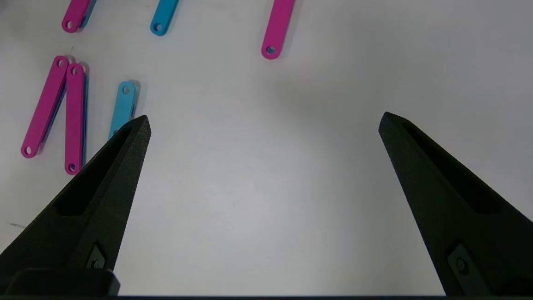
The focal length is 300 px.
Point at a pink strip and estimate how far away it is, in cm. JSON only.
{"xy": [55, 80], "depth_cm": 34.9}
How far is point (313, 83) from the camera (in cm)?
31.2
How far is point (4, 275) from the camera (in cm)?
6.4
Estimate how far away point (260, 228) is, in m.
0.32
